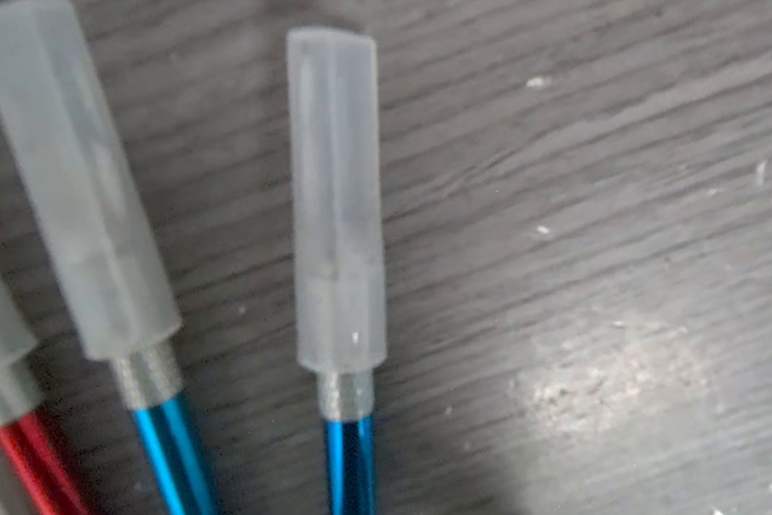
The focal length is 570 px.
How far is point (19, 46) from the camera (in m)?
0.07
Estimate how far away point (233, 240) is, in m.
0.08
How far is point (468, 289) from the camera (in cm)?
8.6
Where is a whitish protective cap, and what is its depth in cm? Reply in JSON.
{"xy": [33, 57], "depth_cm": 6.6}
